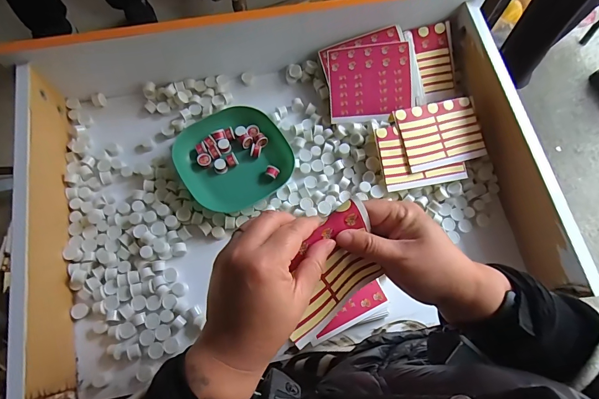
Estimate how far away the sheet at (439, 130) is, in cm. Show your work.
Edge pixels: (402, 142), (479, 124)
Real span ≈ 10.3 cm
Span in the image = √((479 − 402)² + (142 − 124)²) = 79 px
Focal length ≈ 340 px
Distance = focal length × real span ÷ span in the image = 340 × 10.3 ÷ 79 = 44.3 cm
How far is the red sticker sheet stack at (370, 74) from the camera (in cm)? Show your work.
Edge pixels: (327, 84), (417, 66)
Real span ≈ 12.6 cm
Span in the image = √((417 − 327)² + (84 − 66)²) = 92 px
Distance = focal length × real span ÷ span in the image = 340 × 12.6 ÷ 92 = 46.6 cm
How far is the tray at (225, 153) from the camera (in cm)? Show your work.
Edge pixels: (187, 188), (279, 129)
Real span ≈ 14.3 cm
Span in the image = √((279 − 187)² + (188 − 129)²) = 109 px
Distance = focal length × real span ÷ span in the image = 340 × 14.3 ÷ 109 = 44.6 cm
